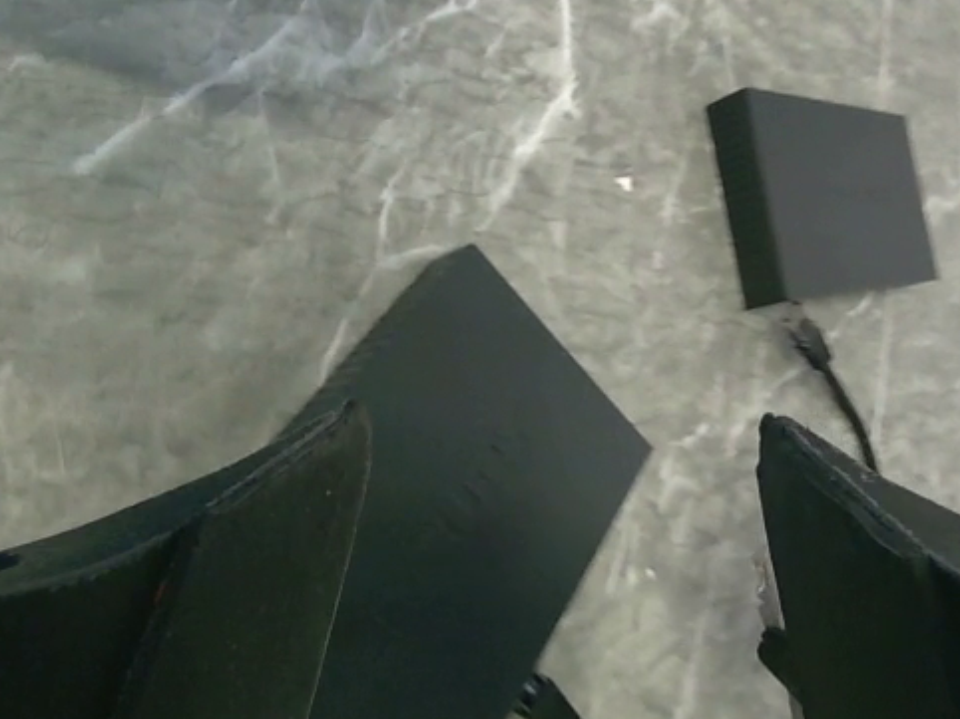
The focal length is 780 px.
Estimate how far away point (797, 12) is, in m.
0.45
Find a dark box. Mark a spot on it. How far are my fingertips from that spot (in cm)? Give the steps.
Where the fingertips would meet: at (561, 428), depth ≈ 14.9 cm
Dark box: at (823, 200), depth ≈ 38.2 cm
Ahead = object depth − fingertip depth = 38.2 − 14.9 = 23.3 cm
Right of the fingertips ≈ 11.9 cm
Down from the fingertips ≈ -8.4 cm
Total distance = √(ahead² + right² + down²) = √(23.3² + 11.9² + (-8.4)²) = 27.5 cm
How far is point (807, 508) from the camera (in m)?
0.11
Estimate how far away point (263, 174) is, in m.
0.23
